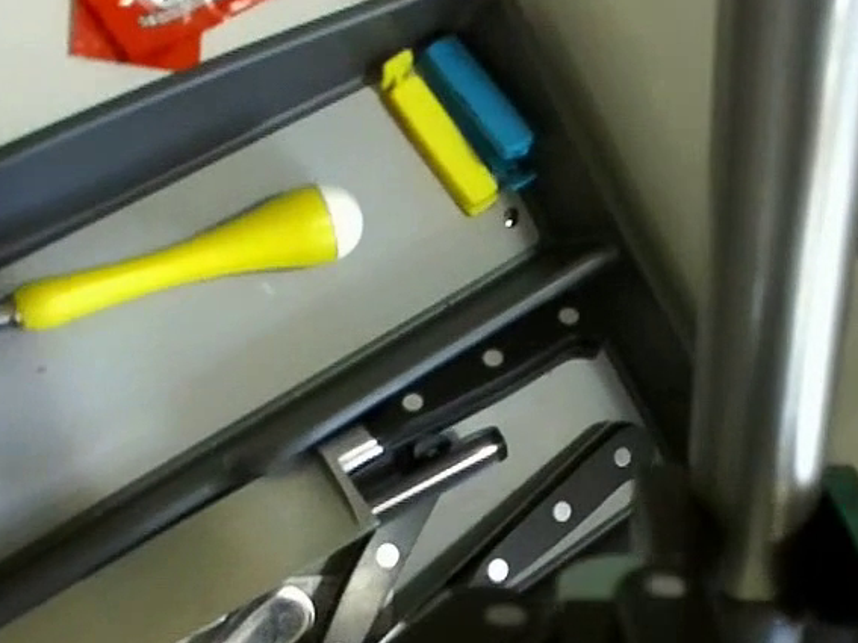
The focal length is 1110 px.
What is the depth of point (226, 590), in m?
0.365
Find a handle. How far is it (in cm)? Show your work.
Location: (298, 232)
Edge pixels: (13, 296), (360, 213)
Size in pixels = √((360 − 13)² + (296 − 213)²) = 357 px
Real size ≈ 11.4 cm
Depth = focal length × real size / size in pixels = 1110 × 11.4 / 357 = 35.4 cm
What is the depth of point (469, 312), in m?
0.411
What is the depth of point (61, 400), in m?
0.373
